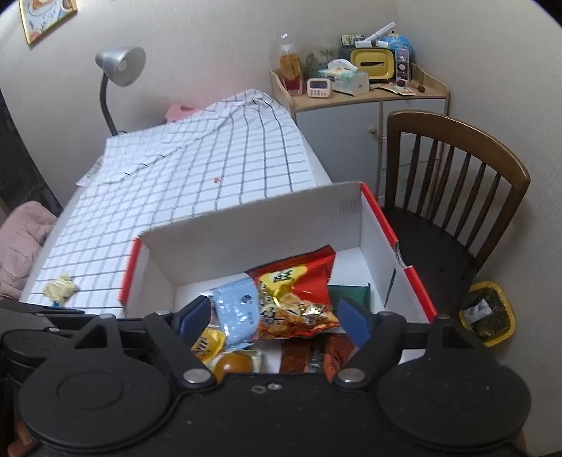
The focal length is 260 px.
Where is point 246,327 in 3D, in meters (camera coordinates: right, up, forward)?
(-0.033, -0.098, 0.277)

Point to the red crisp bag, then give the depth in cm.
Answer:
(295,298), 24.4 cm

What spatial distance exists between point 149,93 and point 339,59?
2.461 feet

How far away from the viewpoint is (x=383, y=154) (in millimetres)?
843

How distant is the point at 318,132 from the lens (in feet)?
2.49

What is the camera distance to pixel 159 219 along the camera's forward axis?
1.601 feet

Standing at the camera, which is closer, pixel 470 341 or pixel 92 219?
pixel 470 341

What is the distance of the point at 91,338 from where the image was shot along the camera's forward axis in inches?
2.65

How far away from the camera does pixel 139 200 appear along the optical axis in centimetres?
56.0

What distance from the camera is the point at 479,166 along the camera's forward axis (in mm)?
544

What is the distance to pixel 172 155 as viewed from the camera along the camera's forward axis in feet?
2.27

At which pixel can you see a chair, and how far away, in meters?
[456, 175], 0.642 meters

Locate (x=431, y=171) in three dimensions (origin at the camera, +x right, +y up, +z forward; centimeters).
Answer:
(47.0, 20.6, 67.6)

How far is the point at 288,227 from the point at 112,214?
0.48 m

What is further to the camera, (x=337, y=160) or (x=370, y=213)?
(x=337, y=160)

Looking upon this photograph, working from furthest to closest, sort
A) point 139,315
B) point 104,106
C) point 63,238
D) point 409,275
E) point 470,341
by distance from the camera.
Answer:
1. point 104,106
2. point 63,238
3. point 139,315
4. point 409,275
5. point 470,341

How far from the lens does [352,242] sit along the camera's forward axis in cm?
34.0

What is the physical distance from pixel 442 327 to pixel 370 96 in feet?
2.76

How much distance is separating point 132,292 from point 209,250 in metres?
0.11
